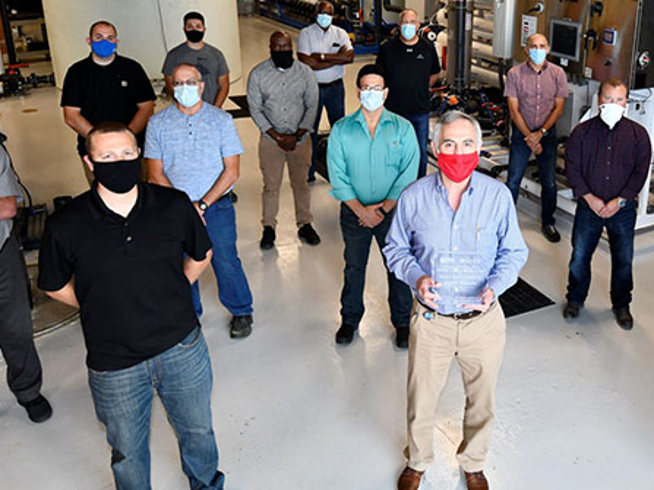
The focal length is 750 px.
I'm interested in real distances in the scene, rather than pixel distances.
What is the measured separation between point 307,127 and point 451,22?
11.8ft

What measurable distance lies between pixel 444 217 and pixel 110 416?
57.6 inches

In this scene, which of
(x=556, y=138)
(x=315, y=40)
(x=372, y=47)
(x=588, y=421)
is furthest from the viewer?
(x=372, y=47)

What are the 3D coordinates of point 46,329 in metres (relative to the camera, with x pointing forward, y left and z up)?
(4.97, 1.78, -0.54)

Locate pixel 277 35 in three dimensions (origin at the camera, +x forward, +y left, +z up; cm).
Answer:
(550, 35, 152)

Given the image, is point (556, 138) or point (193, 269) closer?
point (193, 269)

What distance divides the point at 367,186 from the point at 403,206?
3.68 ft

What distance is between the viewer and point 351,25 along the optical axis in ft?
50.8

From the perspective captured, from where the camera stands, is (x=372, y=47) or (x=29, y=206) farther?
(x=372, y=47)

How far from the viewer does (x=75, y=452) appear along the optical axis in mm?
3817

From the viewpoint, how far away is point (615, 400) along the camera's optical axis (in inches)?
157

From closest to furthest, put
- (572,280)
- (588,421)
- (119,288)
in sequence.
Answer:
(119,288) → (588,421) → (572,280)

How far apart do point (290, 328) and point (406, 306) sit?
2.66 feet

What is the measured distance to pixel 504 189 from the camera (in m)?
2.94

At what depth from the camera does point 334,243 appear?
6.13 meters

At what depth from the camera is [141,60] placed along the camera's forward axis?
37.7 ft

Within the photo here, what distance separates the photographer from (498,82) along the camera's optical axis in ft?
27.9

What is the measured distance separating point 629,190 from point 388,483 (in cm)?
230

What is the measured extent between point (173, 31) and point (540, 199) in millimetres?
7071

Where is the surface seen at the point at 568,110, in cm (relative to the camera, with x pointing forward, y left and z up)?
(629, -207, 116)

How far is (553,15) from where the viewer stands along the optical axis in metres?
6.42

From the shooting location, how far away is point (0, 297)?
3.86 meters

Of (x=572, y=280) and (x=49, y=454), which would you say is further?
(x=572, y=280)
